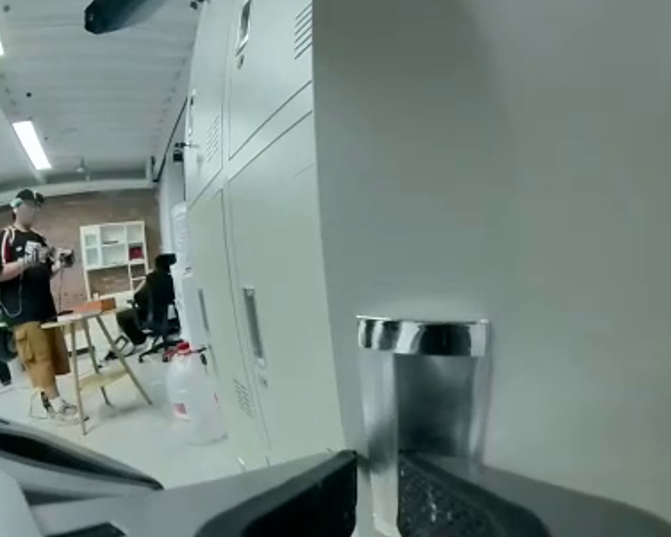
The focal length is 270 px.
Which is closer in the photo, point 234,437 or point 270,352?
point 270,352

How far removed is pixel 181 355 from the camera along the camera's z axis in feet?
3.969

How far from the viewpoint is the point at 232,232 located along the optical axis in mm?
372

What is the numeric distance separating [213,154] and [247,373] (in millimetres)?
355

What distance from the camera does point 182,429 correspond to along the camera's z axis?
1155mm

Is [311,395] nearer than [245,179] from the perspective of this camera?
Yes

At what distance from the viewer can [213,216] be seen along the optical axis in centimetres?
43.9

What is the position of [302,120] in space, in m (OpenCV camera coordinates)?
(-0.031, -0.128, 0.227)

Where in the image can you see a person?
[31,293]

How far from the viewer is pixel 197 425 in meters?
1.153

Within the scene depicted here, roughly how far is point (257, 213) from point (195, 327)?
154.1 cm

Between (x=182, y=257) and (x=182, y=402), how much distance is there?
0.903 m

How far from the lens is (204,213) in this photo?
486mm

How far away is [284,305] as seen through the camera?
0.273 meters

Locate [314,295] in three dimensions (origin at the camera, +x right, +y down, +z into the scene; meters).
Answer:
(-0.018, 0.022, 0.228)

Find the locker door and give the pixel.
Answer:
(604, 211)

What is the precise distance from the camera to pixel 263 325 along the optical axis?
32.1 cm

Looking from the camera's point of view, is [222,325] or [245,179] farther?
[222,325]

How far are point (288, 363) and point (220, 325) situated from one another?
0.249m
